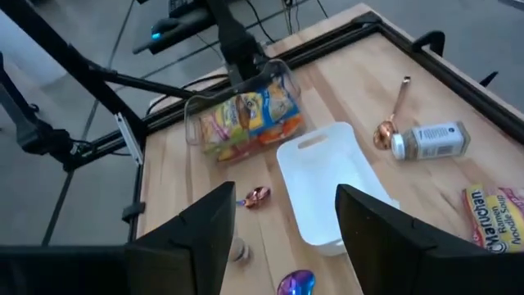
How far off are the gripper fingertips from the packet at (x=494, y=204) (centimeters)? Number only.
38.7
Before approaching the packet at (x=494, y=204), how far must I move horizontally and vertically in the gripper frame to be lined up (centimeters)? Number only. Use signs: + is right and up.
29.7, -13.7
